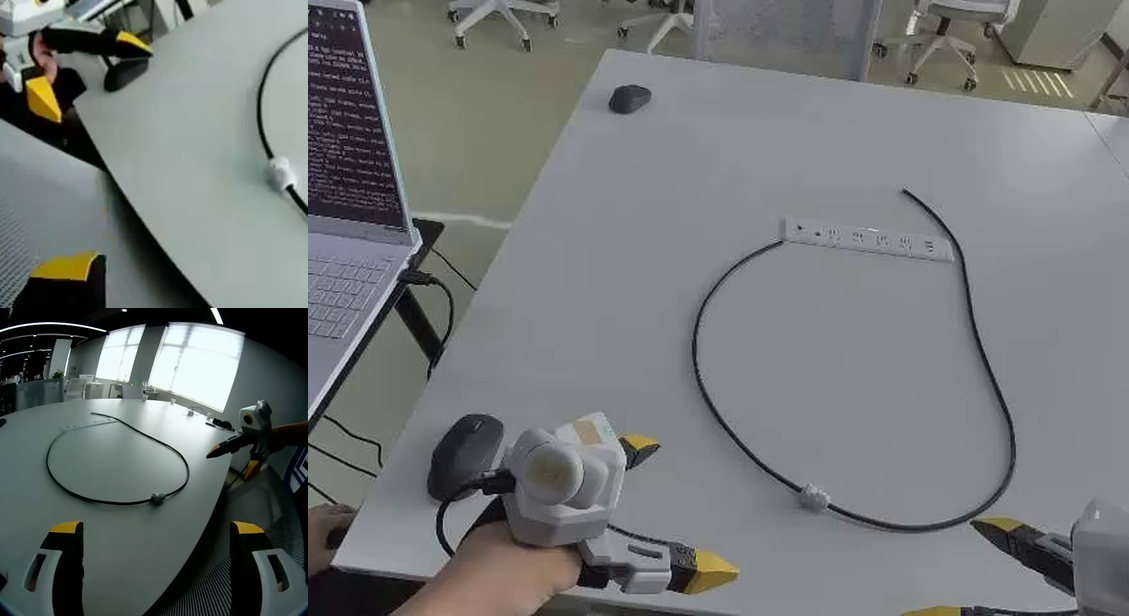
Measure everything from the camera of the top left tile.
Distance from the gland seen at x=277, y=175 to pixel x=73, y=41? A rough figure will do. 285 millimeters.
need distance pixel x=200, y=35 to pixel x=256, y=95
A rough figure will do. 291 millimeters.
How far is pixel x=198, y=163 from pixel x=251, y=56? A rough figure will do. 218 millimeters.
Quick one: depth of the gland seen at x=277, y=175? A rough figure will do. 249 millimeters.
